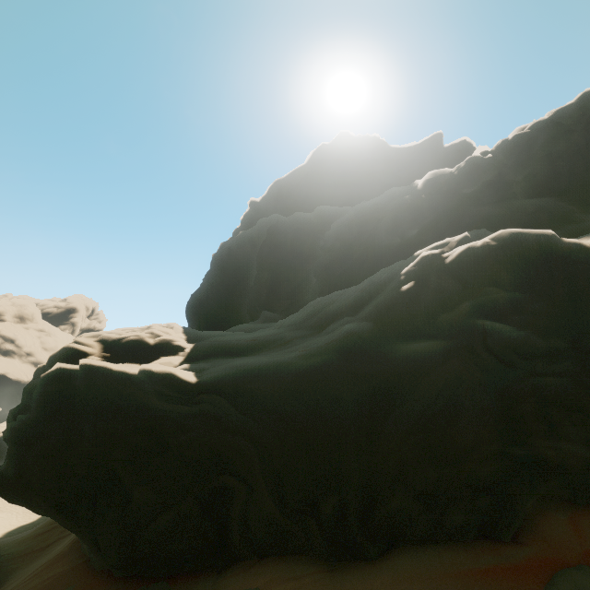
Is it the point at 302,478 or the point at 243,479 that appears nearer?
the point at 302,478

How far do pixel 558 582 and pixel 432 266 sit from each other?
9.26 meters

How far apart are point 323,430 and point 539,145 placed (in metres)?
22.7

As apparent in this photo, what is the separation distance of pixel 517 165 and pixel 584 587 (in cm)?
2158

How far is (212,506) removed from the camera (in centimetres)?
1086

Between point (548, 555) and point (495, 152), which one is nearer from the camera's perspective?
point (548, 555)

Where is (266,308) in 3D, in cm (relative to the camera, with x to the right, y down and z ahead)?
(-277, 132, 2903)

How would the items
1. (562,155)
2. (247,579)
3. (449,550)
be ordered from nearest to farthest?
(449,550) < (247,579) < (562,155)

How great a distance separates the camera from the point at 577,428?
8492mm

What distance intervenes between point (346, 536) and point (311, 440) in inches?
110

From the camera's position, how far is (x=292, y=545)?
9.28 m

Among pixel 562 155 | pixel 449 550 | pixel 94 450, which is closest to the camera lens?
pixel 449 550

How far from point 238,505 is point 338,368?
6502mm

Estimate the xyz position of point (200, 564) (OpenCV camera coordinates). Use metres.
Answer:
(-3.33, 9.49, 10.38)

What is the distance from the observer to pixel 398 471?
8344 mm

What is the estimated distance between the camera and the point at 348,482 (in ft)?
25.6

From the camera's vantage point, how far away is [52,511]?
1078cm

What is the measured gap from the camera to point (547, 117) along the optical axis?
738 inches

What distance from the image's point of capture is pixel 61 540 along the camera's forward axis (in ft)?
49.0

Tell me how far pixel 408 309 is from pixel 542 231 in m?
4.79

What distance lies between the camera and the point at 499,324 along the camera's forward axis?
8.27 metres

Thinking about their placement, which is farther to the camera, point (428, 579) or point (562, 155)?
point (562, 155)

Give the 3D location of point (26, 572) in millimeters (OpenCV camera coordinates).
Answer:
(-12113, 12487, 13297)
